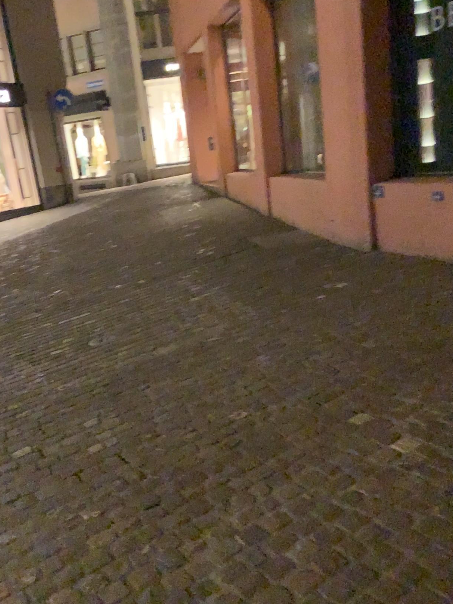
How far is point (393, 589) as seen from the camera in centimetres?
173

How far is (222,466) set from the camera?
8.50 feet

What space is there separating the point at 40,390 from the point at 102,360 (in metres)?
0.52

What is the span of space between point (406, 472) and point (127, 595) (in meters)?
1.13

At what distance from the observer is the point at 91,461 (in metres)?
2.85

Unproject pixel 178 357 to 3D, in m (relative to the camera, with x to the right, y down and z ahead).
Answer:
(-0.33, 0.38, 4.02)

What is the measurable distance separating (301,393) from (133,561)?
137 cm

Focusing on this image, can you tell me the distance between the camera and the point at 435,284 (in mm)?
4495

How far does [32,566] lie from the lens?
2.14 meters

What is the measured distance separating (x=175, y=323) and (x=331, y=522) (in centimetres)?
286

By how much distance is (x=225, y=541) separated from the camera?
2084 mm

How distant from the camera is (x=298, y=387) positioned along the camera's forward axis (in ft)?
10.6

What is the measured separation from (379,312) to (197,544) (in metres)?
2.47

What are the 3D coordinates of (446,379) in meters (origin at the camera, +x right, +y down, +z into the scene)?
(1.10, 0.39, 2.98)

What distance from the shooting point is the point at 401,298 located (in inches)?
170

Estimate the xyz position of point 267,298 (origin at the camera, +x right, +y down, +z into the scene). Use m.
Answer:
(0.34, -0.03, 4.95)

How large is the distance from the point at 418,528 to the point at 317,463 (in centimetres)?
57

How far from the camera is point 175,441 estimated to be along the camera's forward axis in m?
2.89
